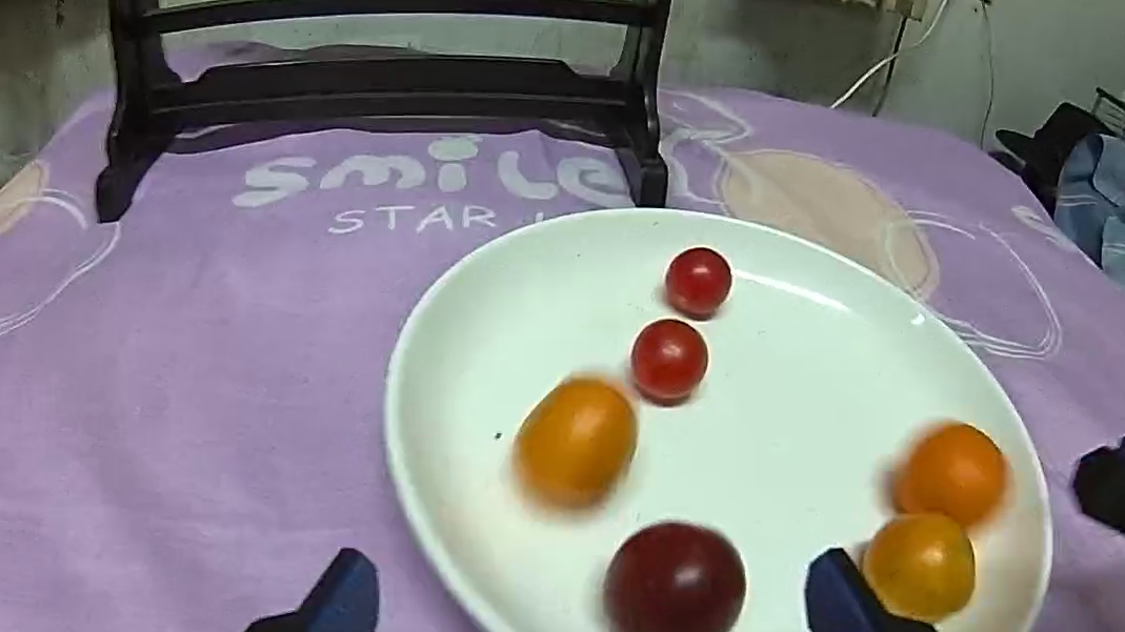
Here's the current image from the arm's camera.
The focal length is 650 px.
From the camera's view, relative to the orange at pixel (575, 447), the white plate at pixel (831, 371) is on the right.
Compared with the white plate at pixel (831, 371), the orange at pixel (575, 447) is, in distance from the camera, closer.
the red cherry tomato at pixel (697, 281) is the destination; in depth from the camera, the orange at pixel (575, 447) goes farther
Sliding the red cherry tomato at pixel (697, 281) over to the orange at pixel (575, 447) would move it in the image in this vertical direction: down.
